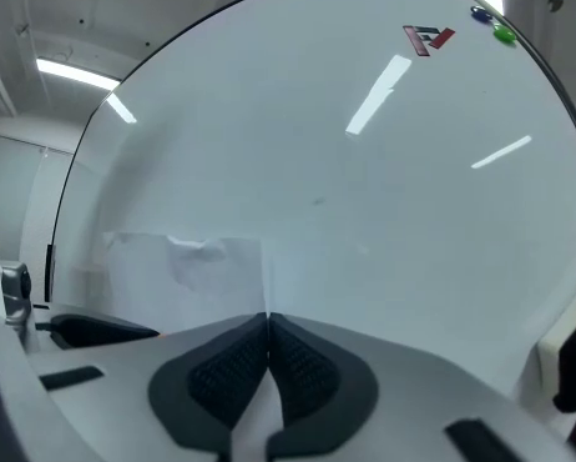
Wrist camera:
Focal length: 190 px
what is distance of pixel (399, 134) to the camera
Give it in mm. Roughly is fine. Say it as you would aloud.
One hundred seven millimetres

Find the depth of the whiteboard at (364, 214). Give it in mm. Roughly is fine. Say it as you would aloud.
One hundred seven millimetres

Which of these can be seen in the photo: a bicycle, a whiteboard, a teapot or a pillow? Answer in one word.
Whiteboard

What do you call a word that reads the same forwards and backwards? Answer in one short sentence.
It is called a palindrome.

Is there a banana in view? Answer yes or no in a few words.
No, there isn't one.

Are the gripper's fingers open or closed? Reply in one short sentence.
The gripper is closed, with its finger tips together.

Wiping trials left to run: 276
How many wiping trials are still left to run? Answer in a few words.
276 wiping trials

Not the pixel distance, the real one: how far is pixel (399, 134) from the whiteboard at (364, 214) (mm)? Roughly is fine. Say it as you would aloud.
Sixty millimetres

